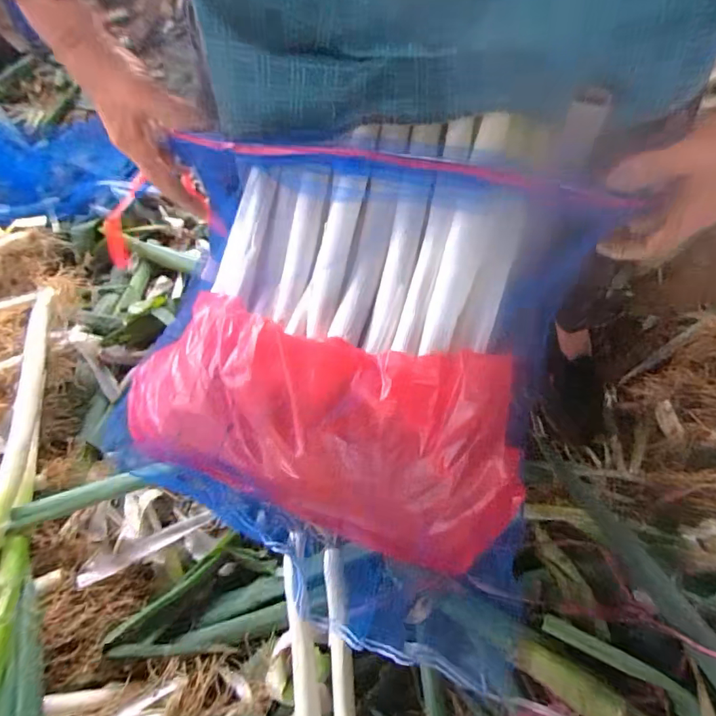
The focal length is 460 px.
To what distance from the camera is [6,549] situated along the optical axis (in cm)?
49.2

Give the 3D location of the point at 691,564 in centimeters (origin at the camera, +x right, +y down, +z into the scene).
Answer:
(32.4, 20.2, 43.8)

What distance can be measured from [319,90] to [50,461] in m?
0.530

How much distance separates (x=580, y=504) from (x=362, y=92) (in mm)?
458

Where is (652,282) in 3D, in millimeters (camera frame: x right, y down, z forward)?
(521, -132, 808)

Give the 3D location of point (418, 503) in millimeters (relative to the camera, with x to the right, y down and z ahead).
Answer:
(40, 97, 305)

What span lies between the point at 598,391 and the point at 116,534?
696 mm

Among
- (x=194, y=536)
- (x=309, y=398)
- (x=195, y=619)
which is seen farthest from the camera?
(x=194, y=536)

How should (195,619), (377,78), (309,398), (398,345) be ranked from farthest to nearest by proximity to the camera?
(195,619), (377,78), (398,345), (309,398)

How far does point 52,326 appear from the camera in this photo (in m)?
0.606

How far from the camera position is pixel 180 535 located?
599 mm

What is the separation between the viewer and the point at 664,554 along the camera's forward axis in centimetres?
45.1

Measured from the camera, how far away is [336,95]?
1.267ft

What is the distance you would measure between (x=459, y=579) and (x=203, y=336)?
0.372 meters

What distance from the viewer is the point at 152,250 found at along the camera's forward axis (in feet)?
2.693

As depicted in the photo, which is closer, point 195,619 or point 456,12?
point 456,12

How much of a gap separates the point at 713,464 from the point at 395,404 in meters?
0.459

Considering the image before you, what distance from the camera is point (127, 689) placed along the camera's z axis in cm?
46.1

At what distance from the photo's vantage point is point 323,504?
33.7 centimetres

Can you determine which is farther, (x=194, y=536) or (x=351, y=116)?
(x=194, y=536)

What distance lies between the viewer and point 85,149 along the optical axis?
3.158 ft

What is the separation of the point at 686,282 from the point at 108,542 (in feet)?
3.225

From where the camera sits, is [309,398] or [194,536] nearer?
[309,398]
